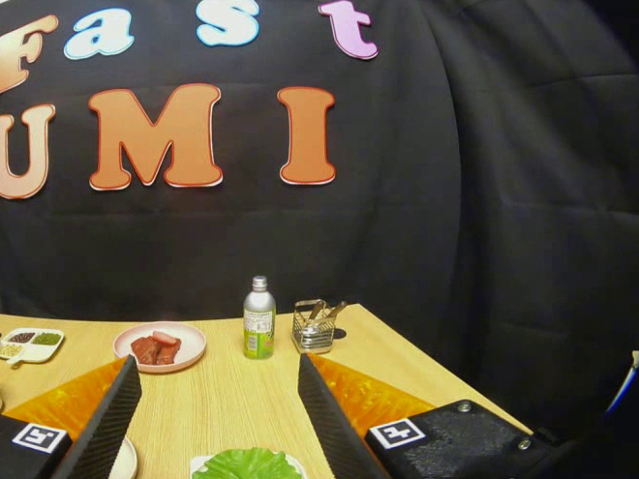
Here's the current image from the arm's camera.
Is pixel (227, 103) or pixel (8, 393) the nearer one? pixel (8, 393)
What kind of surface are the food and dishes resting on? They are on a light wood-coloured table.
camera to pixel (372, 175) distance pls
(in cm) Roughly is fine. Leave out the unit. 92
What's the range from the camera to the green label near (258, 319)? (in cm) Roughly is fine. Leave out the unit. 59
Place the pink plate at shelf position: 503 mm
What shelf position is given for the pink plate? 503 mm
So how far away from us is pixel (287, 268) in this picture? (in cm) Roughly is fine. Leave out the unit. 91
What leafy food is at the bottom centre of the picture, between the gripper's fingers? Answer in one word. Lettuce
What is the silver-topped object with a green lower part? A metal bottle
